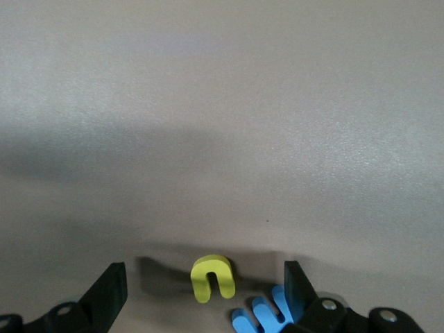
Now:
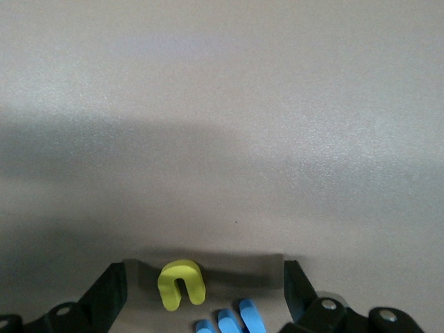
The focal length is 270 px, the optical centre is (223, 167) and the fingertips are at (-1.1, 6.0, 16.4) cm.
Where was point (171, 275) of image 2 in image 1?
[203, 269]
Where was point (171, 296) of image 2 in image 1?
[202, 289]
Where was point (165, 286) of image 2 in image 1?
[197, 279]
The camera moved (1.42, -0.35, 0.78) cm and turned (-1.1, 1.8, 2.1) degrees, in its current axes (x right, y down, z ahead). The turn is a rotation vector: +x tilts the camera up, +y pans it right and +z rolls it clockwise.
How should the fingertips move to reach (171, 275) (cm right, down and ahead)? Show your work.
Match in image 1: (203, 269)
Lens distortion: small
With the camera's turn undone = (203, 269) rotated by (1.1, -1.8, -2.1) degrees = (198, 264)
Shift in x = 198 - 171 = 27 px
Pixels from centre = 198 - 223 = -25 px
Depth = (focal length * move right - pixels from centre * move ahead) / shift = (270 * 1.42 - (-25) * 0.78) / 27 = (383.4 - (-19.5)) / 27 = 402.9 / 27 = 14.9 cm
Right of the camera = (x - centre x) * depth / focal length = (171 - 223) * 14.9 / 270 = -2.9 cm
Down from the camera = (y - centre y) * depth / focal length = (275 - 167) * 14.9 / 270 = 6.0 cm
Offset = (right, down, depth) - fingertips = (-2.9, 6.0, 14.9) - (-1.1, 6.0, 16.4) = (-1.8, 0.0, -1.5) cm
Between the fingers? yes
